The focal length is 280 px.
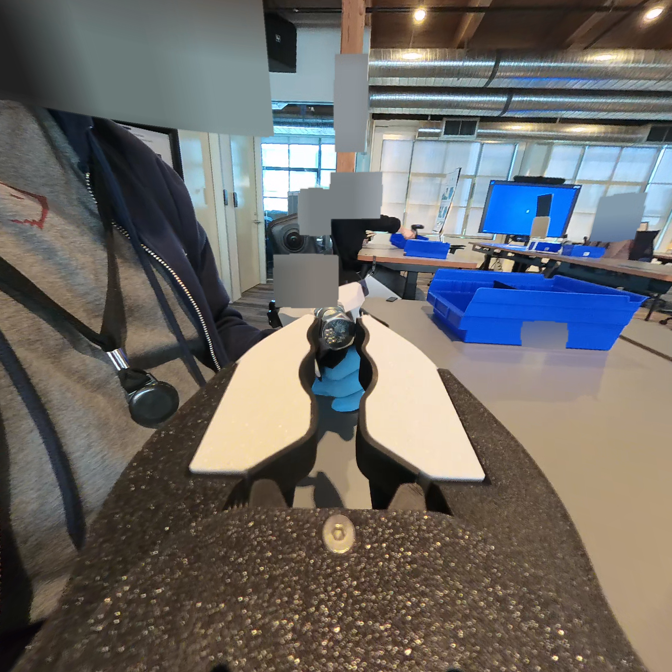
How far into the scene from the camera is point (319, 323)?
131 millimetres

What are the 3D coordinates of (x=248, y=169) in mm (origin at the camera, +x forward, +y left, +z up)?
(3657, 1133, 2154)

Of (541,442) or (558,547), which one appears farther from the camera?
(541,442)

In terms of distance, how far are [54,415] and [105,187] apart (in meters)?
0.210

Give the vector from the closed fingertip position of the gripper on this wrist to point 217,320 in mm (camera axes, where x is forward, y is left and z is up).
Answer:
(294, 185, 16)

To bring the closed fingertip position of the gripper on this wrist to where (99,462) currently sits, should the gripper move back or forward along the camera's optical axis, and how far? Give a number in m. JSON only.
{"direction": "forward", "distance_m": 0.030}

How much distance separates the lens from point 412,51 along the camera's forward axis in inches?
136.37

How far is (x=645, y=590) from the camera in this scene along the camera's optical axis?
164 millimetres

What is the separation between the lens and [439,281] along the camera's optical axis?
656mm

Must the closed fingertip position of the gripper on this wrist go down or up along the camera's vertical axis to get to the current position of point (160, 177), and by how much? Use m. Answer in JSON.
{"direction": "up", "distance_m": 0.188}

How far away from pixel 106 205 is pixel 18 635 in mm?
292

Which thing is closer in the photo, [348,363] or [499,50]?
[348,363]

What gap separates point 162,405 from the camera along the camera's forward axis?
0.218 metres

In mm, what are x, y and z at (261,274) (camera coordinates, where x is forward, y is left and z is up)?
(4299, 1134, 937)

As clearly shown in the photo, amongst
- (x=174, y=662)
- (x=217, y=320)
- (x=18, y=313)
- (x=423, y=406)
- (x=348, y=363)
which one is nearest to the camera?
(x=174, y=662)

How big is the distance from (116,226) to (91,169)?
4.9cm

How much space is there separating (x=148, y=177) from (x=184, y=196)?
0.179ft

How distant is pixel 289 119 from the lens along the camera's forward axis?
14.368 feet

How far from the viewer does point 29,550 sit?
0.476ft

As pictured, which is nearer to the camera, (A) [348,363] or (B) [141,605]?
(B) [141,605]

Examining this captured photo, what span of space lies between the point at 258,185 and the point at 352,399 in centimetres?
439.2

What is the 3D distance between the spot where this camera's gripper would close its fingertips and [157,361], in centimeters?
18.9

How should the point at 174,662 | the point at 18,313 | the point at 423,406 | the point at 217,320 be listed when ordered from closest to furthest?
1. the point at 174,662
2. the point at 423,406
3. the point at 18,313
4. the point at 217,320

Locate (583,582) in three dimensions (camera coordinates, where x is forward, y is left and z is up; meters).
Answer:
(0.049, -0.043, -0.043)

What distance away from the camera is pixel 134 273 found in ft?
0.829

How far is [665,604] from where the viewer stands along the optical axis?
0.519ft

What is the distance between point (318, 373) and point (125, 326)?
0.533 feet
